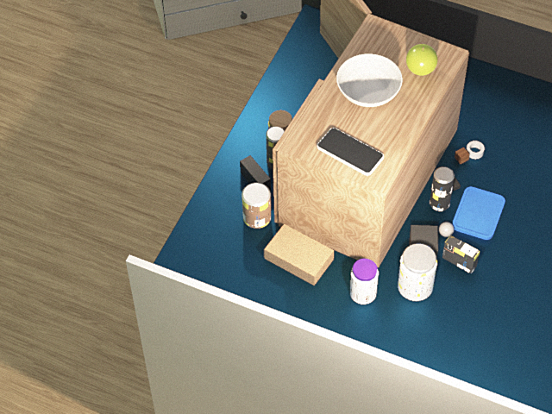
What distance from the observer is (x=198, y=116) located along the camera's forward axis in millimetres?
4996

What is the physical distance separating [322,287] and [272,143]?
1.350ft

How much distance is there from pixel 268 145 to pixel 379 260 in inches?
17.02

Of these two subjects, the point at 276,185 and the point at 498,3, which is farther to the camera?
the point at 498,3

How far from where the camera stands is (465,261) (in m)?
3.477

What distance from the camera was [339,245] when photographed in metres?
3.519

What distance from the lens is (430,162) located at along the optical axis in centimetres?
360.9

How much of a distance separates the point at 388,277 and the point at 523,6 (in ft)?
7.007

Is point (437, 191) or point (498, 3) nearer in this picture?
point (437, 191)

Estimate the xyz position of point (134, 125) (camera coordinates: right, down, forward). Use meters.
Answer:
(-0.519, -0.298, 4.975)

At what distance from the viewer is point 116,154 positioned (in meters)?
4.900

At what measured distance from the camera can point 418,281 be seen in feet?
11.069

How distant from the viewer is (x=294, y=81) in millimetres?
3874

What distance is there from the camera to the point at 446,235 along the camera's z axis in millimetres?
3548

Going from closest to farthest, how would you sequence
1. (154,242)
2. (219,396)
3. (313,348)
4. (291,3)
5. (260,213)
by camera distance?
1. (313,348)
2. (260,213)
3. (219,396)
4. (154,242)
5. (291,3)

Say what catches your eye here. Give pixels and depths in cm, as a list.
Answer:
- phone (350, 151): 331.6 cm

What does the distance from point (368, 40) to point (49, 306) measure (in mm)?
1615

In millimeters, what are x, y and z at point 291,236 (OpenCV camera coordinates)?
(39, 77, 3520)
